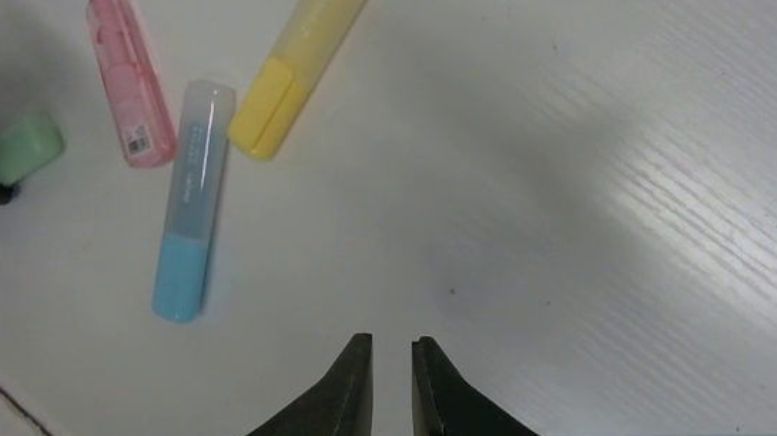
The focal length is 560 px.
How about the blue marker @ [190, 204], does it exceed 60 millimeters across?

no

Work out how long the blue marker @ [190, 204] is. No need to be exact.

117 millimeters

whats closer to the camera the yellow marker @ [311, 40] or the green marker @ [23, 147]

the yellow marker

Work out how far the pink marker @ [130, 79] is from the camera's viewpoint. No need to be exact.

266 millimeters

